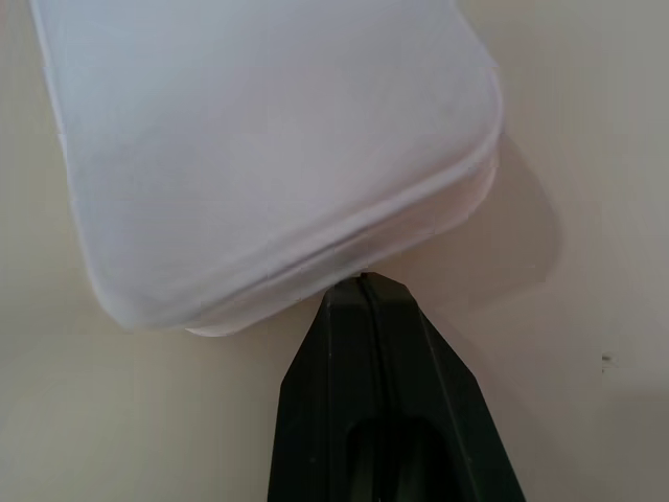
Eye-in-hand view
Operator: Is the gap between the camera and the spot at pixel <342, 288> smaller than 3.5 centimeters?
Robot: Nope
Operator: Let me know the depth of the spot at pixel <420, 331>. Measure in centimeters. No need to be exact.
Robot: 7 centimeters
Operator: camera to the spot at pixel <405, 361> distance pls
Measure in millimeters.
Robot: 64 millimeters
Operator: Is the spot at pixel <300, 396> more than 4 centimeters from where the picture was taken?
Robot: Yep
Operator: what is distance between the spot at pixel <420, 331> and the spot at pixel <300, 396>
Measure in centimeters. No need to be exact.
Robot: 2 centimeters
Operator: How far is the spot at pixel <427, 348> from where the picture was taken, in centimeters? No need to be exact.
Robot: 7 centimeters
